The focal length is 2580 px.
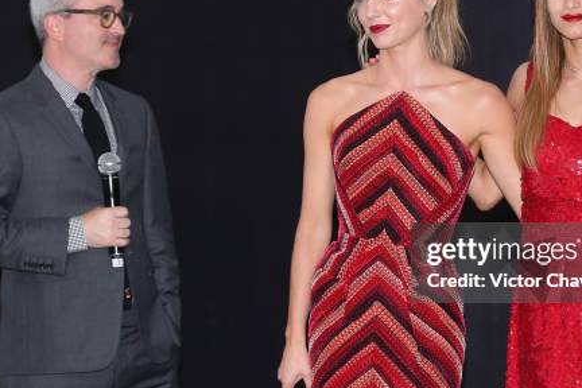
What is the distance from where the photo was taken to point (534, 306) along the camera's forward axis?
24.5 feet

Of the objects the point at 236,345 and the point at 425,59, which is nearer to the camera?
the point at 425,59

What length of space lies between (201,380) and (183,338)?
245 millimetres

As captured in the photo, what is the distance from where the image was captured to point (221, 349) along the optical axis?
11240mm

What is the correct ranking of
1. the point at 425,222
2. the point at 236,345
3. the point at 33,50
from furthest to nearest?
1. the point at 236,345
2. the point at 33,50
3. the point at 425,222

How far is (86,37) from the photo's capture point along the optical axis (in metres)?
7.53

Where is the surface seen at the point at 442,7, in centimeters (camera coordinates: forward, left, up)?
(729, -43, 53)

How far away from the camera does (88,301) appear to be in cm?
726

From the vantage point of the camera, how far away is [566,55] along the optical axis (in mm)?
7745

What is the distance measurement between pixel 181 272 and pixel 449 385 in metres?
4.27

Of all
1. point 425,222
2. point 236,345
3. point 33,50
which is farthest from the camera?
point 236,345

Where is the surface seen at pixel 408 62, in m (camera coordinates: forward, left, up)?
(7.20, -0.33, 0.37)

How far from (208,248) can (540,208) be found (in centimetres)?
378

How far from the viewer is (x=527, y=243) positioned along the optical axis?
765 centimetres

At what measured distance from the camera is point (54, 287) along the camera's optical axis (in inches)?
285

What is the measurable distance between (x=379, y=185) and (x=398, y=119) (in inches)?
8.6

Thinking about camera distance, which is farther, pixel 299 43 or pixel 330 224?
pixel 299 43

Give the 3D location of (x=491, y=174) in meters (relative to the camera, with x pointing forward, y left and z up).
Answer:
(7.64, -0.59, 0.06)

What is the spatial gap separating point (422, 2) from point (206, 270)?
13.4 feet

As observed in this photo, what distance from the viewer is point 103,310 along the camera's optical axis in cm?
728

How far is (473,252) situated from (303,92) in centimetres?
152

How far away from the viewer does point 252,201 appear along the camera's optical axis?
11349 mm
